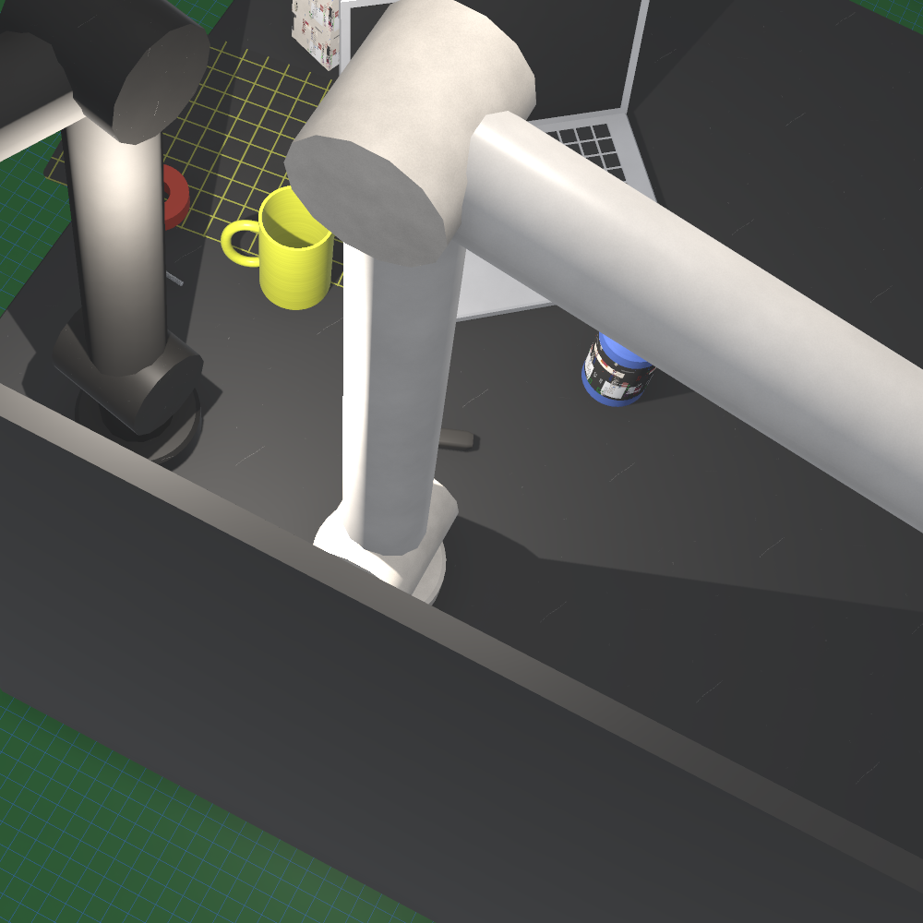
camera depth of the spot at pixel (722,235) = 1.57 m.
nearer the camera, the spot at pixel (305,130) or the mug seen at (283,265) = The spot at pixel (305,130).
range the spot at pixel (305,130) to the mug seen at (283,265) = 0.67 m.
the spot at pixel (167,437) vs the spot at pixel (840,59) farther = The spot at pixel (840,59).
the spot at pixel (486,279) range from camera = 1.50 m.
